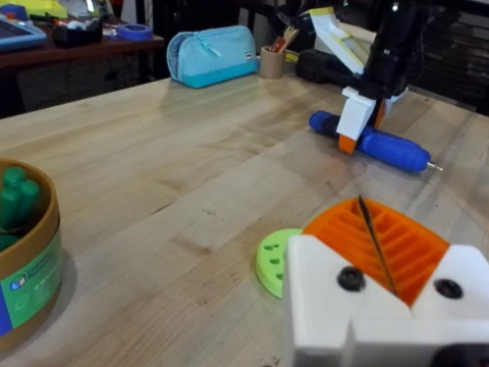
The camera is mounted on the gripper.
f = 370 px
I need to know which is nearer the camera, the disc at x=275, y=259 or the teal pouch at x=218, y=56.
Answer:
Should be the disc.
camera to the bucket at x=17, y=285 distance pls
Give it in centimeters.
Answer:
Its depth is about 24.7cm.
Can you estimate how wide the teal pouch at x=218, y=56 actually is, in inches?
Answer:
3.9in
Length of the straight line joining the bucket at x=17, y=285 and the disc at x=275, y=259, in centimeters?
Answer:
Looks like 20.3cm.
